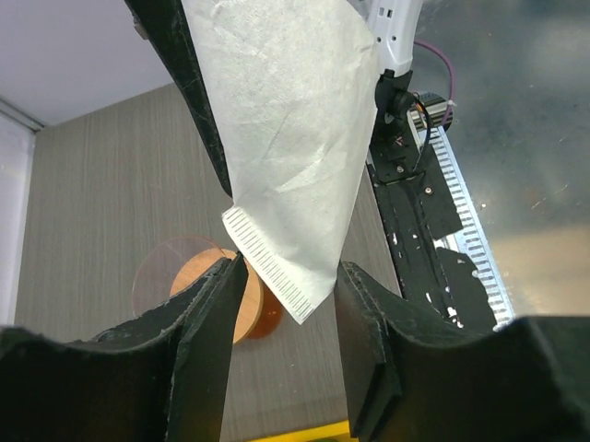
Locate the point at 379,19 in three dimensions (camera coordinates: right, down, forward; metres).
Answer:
(0.098, -0.238, 0.421)

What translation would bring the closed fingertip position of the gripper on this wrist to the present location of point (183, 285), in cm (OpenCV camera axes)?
(-13.5, 6.0, 29.6)

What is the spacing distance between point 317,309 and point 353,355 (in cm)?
43.3

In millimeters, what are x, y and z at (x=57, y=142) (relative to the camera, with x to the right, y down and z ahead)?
(-537, -182, 807)

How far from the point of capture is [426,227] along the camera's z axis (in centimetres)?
52.6

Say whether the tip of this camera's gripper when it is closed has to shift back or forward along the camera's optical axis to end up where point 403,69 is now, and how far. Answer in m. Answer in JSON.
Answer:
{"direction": "forward", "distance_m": 0.297}

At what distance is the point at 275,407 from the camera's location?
0.50 meters

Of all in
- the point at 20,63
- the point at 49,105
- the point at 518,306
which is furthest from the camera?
the point at 49,105

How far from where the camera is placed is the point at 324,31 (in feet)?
0.36

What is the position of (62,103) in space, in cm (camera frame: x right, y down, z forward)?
(-52.6, -26.9, 80.5)

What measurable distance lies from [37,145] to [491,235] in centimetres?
94.6

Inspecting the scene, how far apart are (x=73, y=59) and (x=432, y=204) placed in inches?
28.90

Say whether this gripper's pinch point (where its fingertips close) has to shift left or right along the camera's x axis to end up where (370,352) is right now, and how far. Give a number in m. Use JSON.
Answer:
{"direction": "right", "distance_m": 0.021}

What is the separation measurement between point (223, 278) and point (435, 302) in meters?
0.44

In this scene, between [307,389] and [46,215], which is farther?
[46,215]

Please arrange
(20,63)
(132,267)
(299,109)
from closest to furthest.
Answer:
(299,109), (132,267), (20,63)

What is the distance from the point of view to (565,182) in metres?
0.49

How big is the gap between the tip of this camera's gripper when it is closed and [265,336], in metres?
0.42

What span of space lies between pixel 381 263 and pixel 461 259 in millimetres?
109

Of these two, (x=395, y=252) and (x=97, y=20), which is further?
(x=97, y=20)

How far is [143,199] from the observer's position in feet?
2.25

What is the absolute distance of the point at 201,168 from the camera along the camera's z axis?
672 mm

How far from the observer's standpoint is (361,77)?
11.9 cm

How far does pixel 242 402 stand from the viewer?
0.52 metres

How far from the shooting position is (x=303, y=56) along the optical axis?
0.359 ft

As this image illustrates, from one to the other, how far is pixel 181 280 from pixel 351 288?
37.6 centimetres

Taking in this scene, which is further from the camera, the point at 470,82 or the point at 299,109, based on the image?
the point at 470,82
